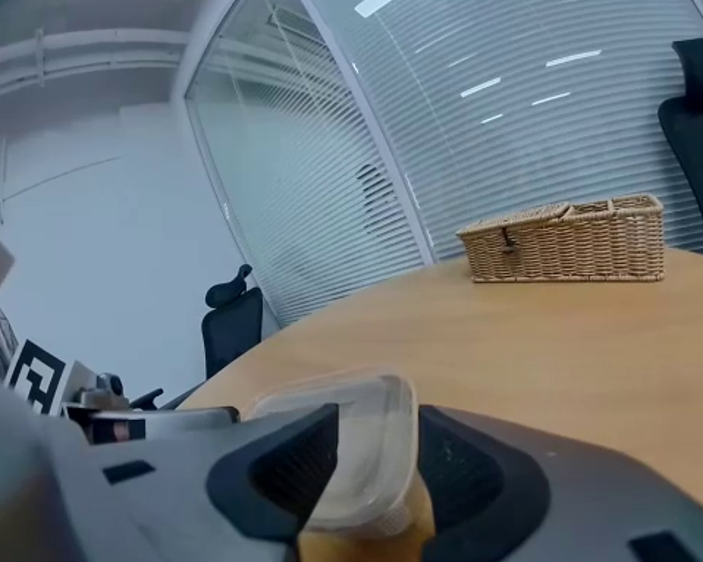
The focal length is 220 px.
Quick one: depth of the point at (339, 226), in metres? 0.866 metres or so.
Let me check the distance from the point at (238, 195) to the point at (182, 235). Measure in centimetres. The distance is about 45.7 centimetres.
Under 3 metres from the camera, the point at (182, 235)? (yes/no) Yes
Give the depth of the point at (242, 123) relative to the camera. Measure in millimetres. It's 988 millimetres away.
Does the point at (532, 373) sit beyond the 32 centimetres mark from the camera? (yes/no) No
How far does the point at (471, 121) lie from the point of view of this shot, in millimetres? Roughly 477 millimetres from the viewpoint.
